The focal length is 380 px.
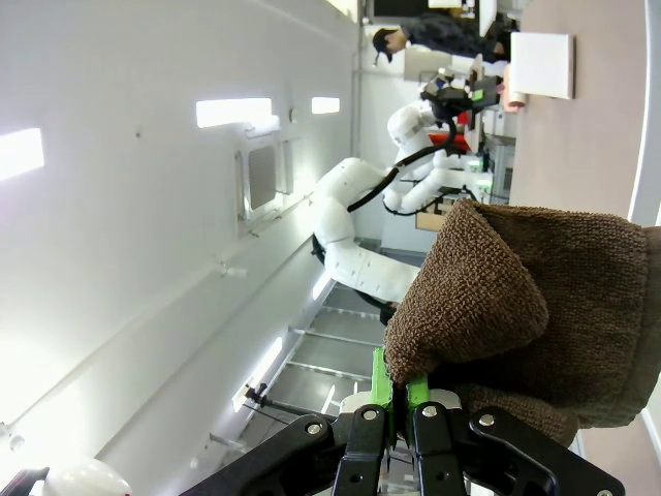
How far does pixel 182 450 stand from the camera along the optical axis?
2.54m

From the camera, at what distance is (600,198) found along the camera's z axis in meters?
0.37

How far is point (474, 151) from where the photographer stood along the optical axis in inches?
84.24

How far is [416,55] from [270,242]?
3996 millimetres

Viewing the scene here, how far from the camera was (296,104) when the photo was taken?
3.74 m

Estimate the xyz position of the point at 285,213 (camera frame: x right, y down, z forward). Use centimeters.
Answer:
(-39.9, -47.1, 381.4)

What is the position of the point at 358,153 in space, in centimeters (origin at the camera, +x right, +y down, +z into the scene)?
(54.1, -167.5, 578.4)

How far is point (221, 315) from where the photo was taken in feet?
9.48

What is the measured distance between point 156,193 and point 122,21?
1.05 m

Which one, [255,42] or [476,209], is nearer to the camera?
[476,209]

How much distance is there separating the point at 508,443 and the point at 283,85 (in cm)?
379.3

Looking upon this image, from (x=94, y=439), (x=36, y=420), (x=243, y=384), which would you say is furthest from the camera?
(x=243, y=384)

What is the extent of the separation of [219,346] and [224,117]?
1.81 metres

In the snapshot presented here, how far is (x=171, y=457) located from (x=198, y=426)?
37.6 centimetres

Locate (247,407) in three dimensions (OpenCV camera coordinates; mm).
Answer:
(-747, 1431, 3407)

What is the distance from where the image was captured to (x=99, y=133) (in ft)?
5.22

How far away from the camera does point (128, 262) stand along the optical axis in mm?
1919

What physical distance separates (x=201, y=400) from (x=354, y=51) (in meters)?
5.38

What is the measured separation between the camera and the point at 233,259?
298.0 centimetres

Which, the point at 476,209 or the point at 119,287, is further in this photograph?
the point at 119,287

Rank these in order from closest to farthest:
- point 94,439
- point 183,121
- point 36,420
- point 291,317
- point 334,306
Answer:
1. point 36,420
2. point 94,439
3. point 183,121
4. point 291,317
5. point 334,306

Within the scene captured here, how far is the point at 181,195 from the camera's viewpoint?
7.536 feet

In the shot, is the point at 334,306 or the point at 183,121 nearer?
the point at 183,121
